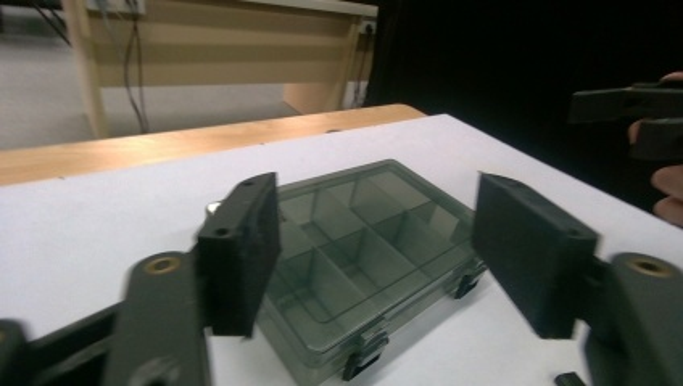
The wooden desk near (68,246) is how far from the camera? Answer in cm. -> About 24.8 centimeters.
